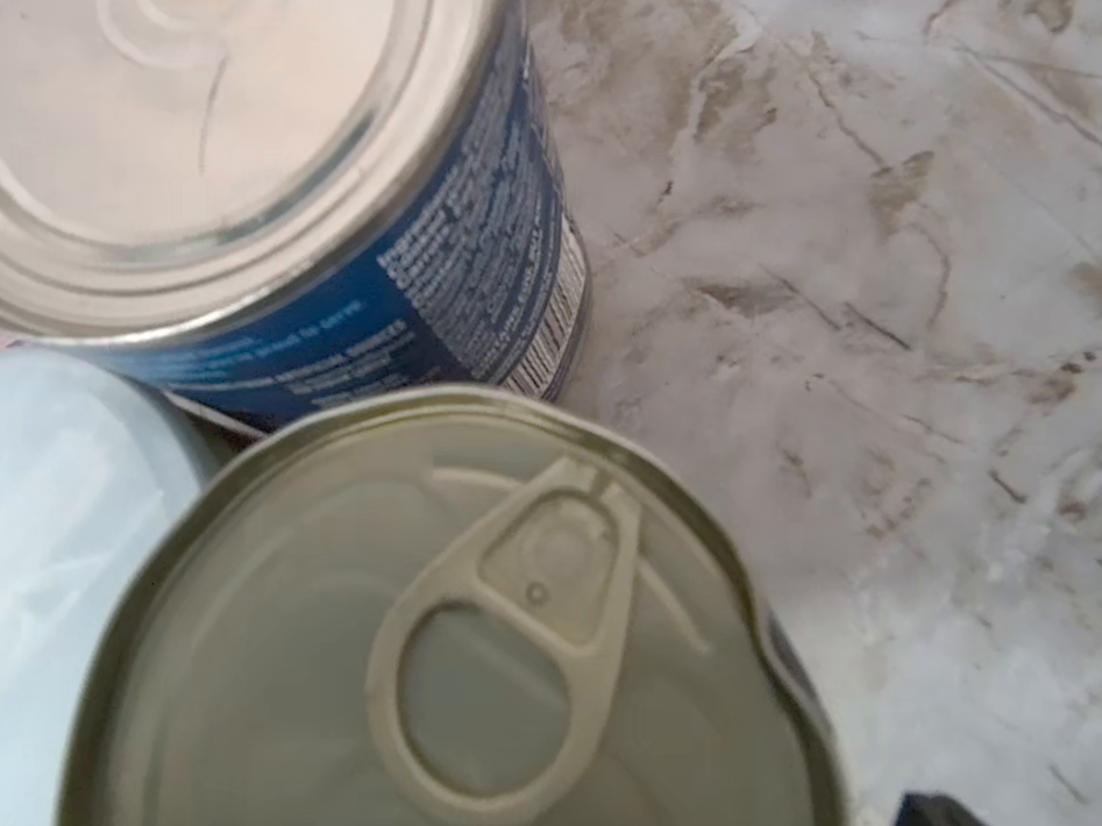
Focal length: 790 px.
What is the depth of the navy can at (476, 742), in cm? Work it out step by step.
True size ≈ 6.9 cm
Opposite edges: (73, 742), (827, 742)
Apparent size = 827 − 73 = 754 px
Depth = focal length × true size / apparent size = 790 × 6.9 / 754 = 7.2 cm
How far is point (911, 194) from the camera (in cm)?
18.5
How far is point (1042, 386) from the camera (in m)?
0.171
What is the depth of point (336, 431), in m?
0.081
